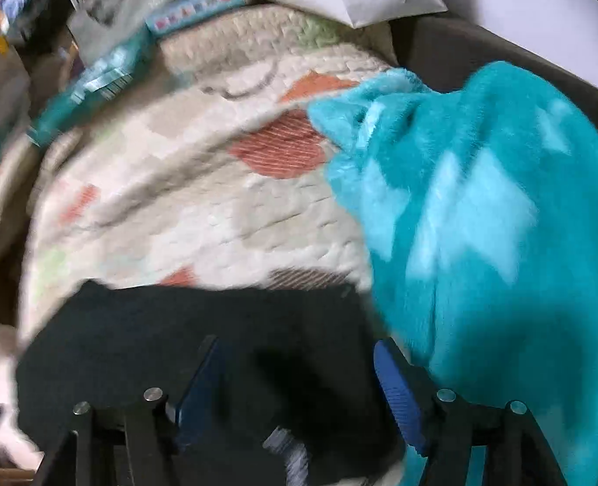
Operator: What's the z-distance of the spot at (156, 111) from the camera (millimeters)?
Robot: roughly 287 millimeters
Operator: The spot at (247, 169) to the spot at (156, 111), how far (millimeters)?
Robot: roughly 202 millimeters
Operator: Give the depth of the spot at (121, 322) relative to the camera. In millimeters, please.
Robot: roughly 174 millimeters
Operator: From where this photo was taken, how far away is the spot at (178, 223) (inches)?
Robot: roughly 7.9 inches
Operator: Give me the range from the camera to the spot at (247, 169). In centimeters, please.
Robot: roughly 20.7 centimeters
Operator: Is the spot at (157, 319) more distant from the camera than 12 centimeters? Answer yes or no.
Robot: yes
